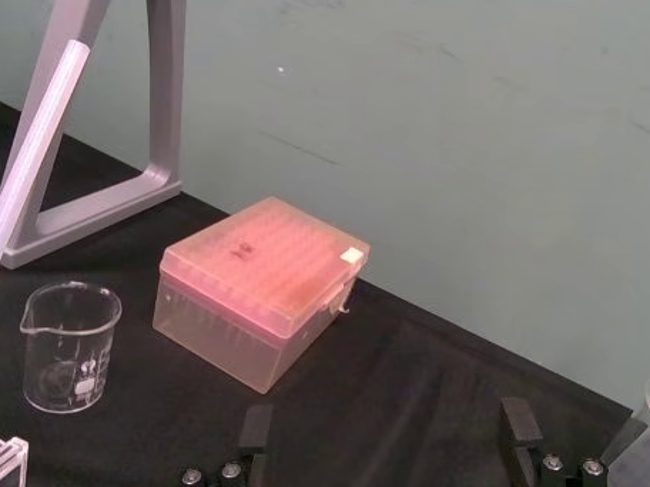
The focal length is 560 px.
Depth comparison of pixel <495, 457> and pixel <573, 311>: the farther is pixel <573, 311>.
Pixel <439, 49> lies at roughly 24.3 inches from the camera.
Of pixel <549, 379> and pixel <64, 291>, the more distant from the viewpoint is pixel <549, 379>.
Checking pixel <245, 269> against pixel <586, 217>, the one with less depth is pixel <245, 269>.
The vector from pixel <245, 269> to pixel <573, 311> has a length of 19.6 inches.
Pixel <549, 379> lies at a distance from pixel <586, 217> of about 11.5 inches.
